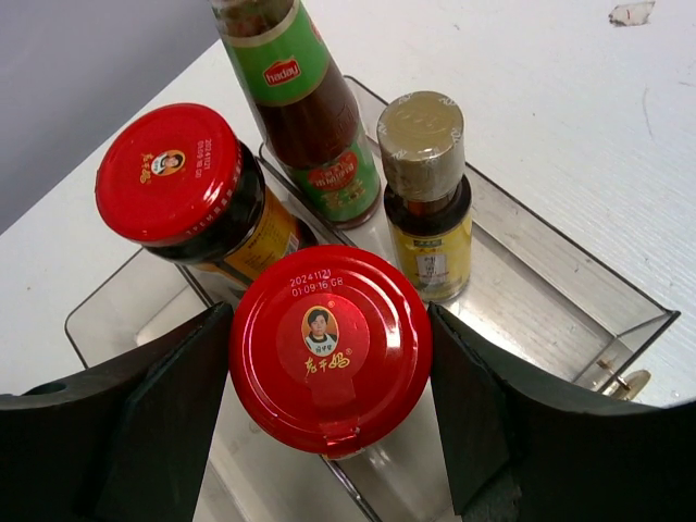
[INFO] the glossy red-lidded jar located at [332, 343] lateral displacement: Right: 0.002 m
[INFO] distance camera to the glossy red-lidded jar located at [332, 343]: 0.121 m
